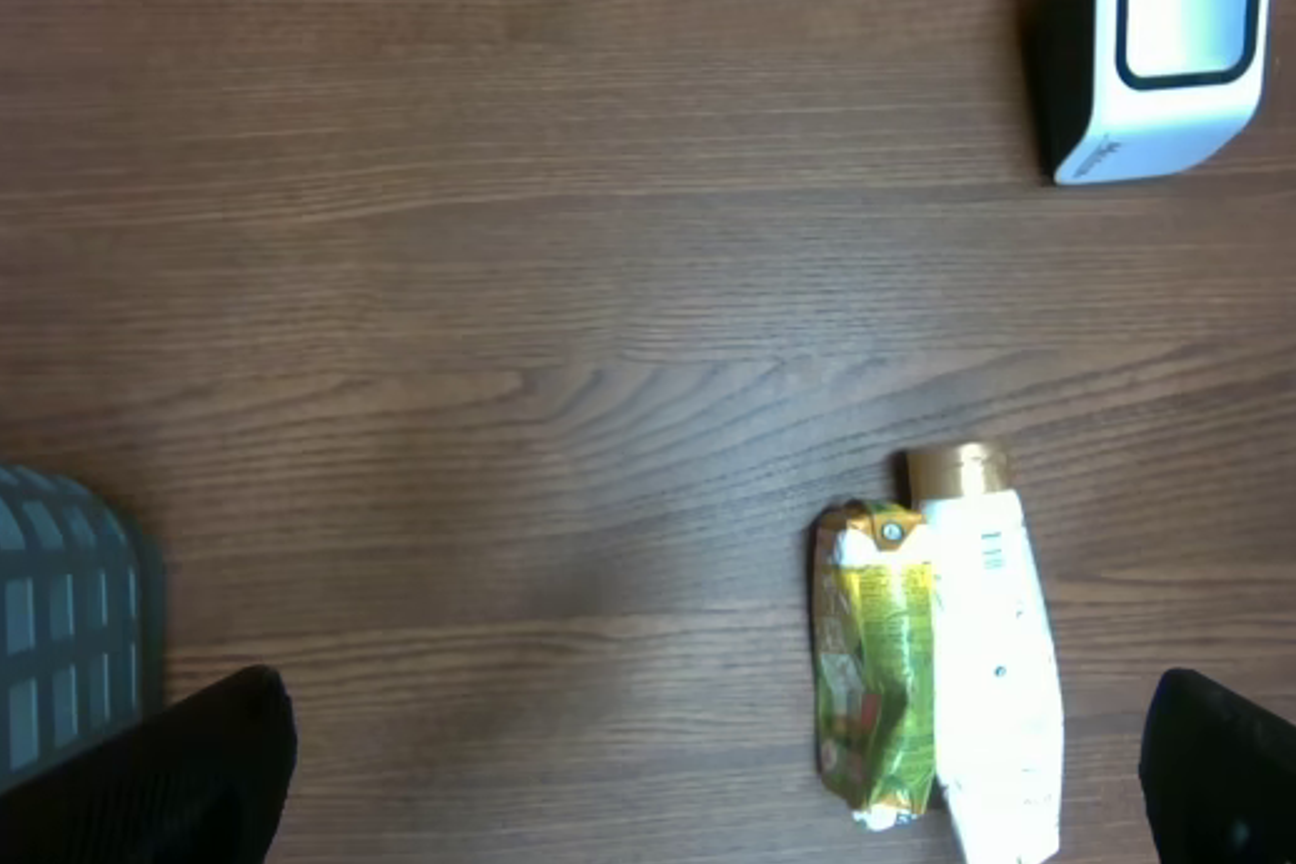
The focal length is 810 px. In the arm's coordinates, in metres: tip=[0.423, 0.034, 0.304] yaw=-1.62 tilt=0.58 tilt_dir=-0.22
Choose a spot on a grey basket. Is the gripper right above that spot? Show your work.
Grey basket: at (33, 570)
Where the gripper would land: (632, 564)
Offset right in the image ≈ -0.213 m
Offset up in the image ≈ 0.003 m
Image right, in the arm's axes = (cos(yaw), sin(yaw)) = (cos(-1.62), sin(-1.62)) = (-0.049, -0.999)
Image up, in the arm's axes = (-sin(yaw), cos(yaw)) = (0.999, -0.049)
Move = offset right * image right + offset up * image up = -0.213 * (-0.049, -0.999) + 0.003 * (0.999, -0.049) = (0.013, 0.213) m
Goal = tip + move = (0.423, 0.034) + (0.013, 0.213) = (0.436, 0.247) m
Length of the move = sqrt(0.013^2 + 0.213^2) = 0.213 m
Lined up (within 0.02 m)? 0.213 >= 0.02, so no
